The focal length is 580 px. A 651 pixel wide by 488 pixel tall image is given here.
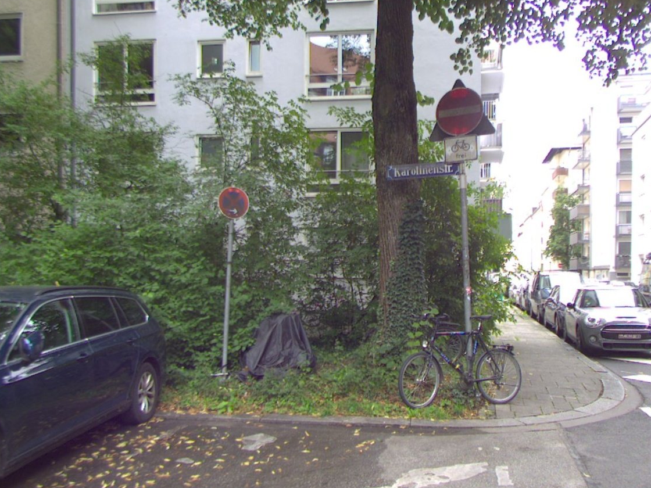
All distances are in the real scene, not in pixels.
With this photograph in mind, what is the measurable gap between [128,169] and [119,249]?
8.26ft

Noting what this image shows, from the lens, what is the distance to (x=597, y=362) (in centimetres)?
963

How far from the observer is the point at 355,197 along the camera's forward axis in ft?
35.1

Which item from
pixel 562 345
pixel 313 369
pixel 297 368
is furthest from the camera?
pixel 562 345

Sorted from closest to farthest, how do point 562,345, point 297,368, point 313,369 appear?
point 297,368 → point 313,369 → point 562,345

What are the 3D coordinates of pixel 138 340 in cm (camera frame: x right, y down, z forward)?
(-196, 98, 608)

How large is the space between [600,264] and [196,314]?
186 ft

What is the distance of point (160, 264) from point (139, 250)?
0.92 metres

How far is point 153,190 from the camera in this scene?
9226mm

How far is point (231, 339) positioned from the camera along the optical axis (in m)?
8.10

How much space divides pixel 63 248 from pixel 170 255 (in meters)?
1.40

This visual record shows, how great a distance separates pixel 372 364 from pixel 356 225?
360 centimetres

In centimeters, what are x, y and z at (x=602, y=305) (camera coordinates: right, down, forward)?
(591, 127, 1205)

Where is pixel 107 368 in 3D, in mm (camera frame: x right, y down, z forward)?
(-2030, 1116, 5401)

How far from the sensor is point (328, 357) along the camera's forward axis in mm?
8296

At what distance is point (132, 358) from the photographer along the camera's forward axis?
5.90 m

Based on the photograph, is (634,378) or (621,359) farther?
(621,359)

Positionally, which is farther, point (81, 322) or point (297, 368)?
point (297, 368)

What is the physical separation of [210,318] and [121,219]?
193cm

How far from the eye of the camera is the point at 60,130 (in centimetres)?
977

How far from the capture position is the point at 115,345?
18.6 feet

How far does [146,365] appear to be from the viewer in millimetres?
6331

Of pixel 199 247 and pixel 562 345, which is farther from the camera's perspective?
pixel 562 345
